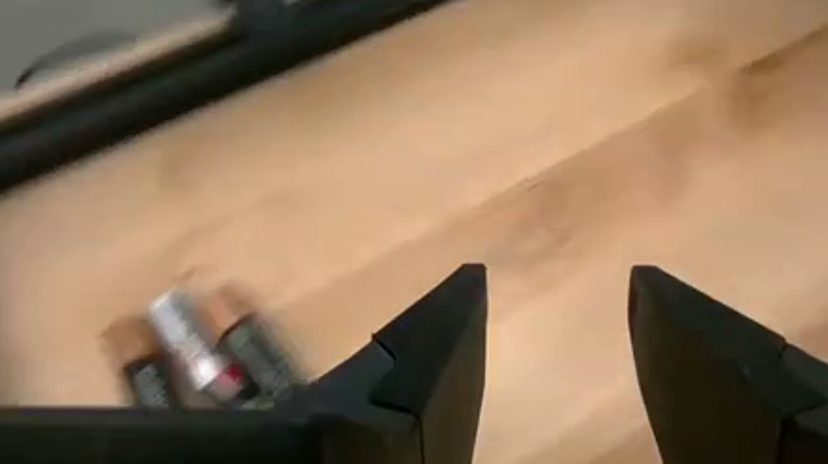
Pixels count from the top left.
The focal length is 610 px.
Is the silver-and-black AA battery @ (218,377) beyond where the jaws end up after a 0.05 meters advance along their pointing direction?
yes

In order to align with the silver-and-black AA battery @ (218,377), should the arm translate left or right?
left

by how far is the silver-and-black AA battery @ (218,377) above or below the gripper axis in the wrist cam image
Answer in meters. No need to be exact.
down 0.07 meters

